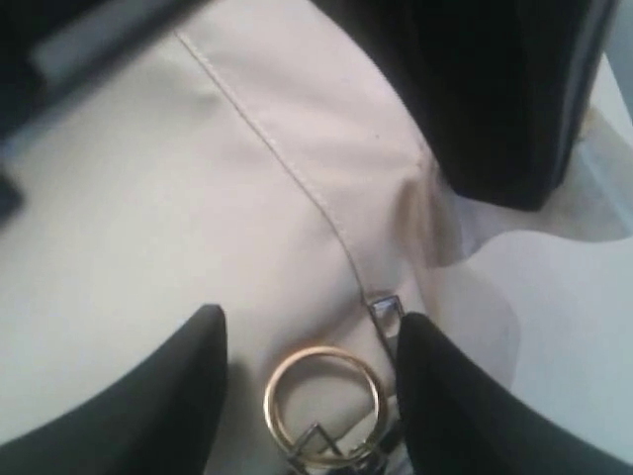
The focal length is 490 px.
depth reading for pixel (222, 389) (mm): 112
straight-line distance pixel (222, 389) to pixel (430, 348) (mm): 48
pixel (65, 441) distance to camera (mm): 63
